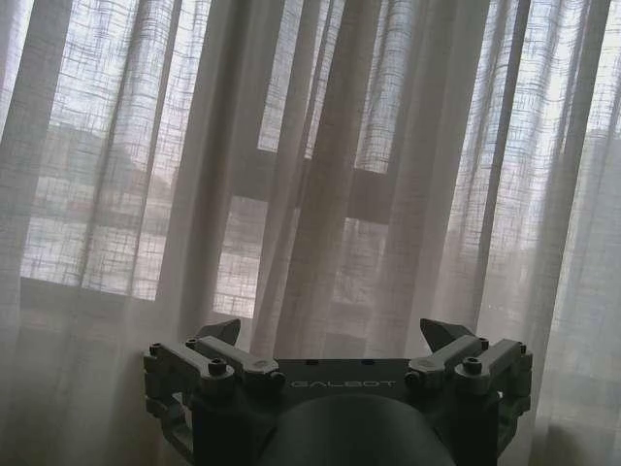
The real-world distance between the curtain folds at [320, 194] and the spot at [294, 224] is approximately 8.5 cm.
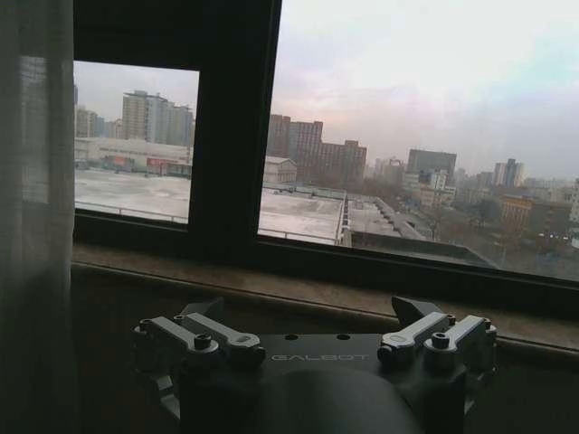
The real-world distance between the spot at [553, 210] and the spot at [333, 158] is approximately 33.4 cm.
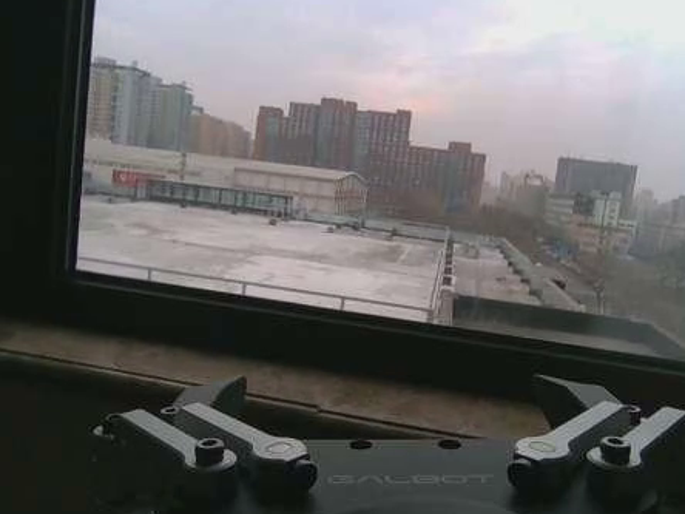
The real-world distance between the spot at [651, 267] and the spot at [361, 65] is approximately 32.2 cm.
